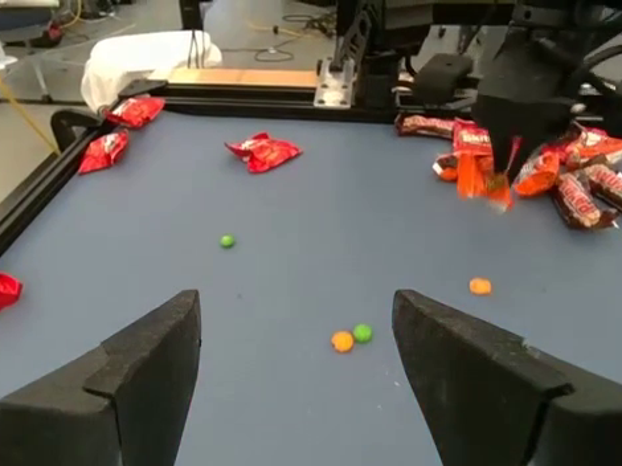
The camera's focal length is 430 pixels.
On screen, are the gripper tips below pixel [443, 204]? yes
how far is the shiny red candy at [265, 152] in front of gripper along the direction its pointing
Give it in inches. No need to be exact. 17 inches
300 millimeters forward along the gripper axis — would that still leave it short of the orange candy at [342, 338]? no
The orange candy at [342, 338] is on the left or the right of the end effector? right
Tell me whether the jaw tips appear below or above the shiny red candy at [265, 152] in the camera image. below
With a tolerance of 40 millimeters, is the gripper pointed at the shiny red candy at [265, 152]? yes
